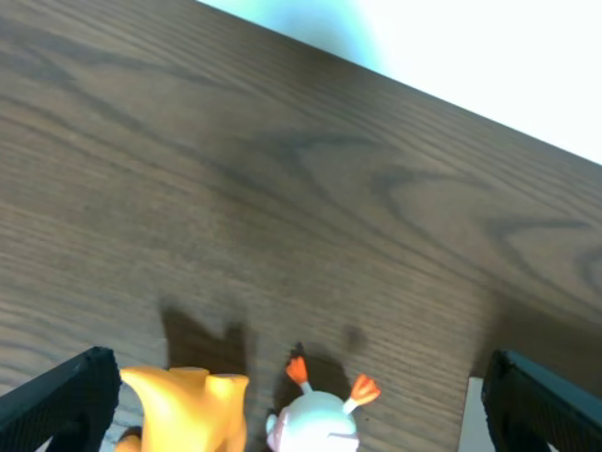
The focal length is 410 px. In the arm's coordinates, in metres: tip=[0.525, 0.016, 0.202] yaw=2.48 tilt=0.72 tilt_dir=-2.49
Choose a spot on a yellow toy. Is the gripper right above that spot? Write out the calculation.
Yellow toy: at (192, 399)
Spot straight below the gripper: (227, 339)
Gap right in the picture ≈ -0.022 m
Gap up in the picture ≈ -0.030 m
Picture right, in the arm's axes = (cos(yaw), sin(yaw)) = (cos(2.48), sin(2.48)) = (-0.789, 0.614)
Picture up, in the arm's axes = (-sin(yaw), cos(yaw)) = (-0.614, -0.789)
Move = gap right × picture right + gap up × picture up = -0.022 × (-0.789, 0.614) + (-0.030) × (-0.614, -0.789) = (0.036, 0.010) m
Target = tip + move = (0.525, 0.016) + (0.036, 0.010) = (0.561, 0.026) m
Length of the move = √(0.036² + 0.010²) = 0.037 m
Lined up (within 0.02 m)? 0.037 ≥ 0.02, so no
